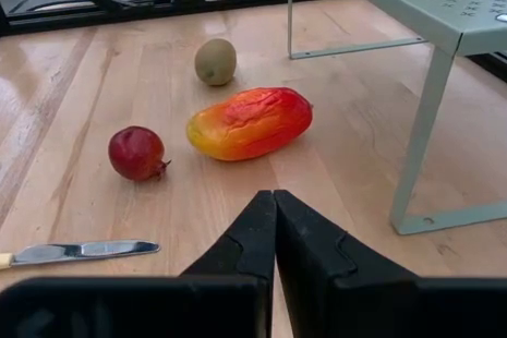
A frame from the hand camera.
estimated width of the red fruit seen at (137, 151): 4.7 cm.
